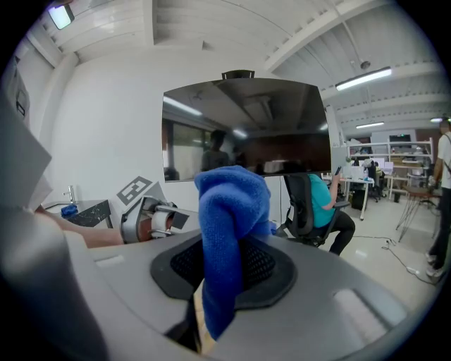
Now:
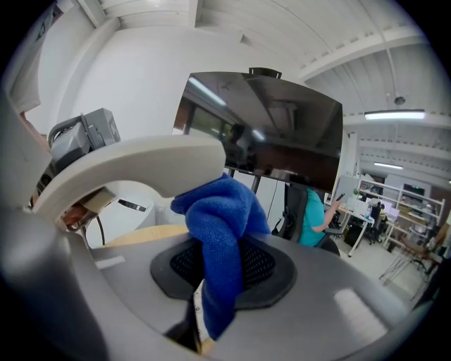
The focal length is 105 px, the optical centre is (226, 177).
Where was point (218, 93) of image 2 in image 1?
[192, 105]
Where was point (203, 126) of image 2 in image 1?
[184, 140]
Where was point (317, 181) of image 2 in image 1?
[308, 160]
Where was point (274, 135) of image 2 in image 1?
[255, 130]
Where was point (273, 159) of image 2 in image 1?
[261, 153]
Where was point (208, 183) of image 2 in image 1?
moved
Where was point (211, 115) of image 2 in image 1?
[190, 129]
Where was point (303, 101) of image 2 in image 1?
[274, 90]
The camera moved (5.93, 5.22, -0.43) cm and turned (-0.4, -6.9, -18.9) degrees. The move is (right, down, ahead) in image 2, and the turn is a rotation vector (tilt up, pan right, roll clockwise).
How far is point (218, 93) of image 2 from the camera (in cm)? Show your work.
Match in image 1: (192, 105)
Lens distortion: too large to triangulate
Depth ≈ 61.1 cm
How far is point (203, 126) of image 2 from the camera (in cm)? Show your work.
Match in image 1: (184, 140)
Lens distortion: small
Corrected for the turn = (184, 140) rotated by (0.4, 6.9, 18.9) degrees = (211, 131)
Disparity in x = 211 - 203 = 8 px, too small to triangulate
Depth ≈ 65.7 cm
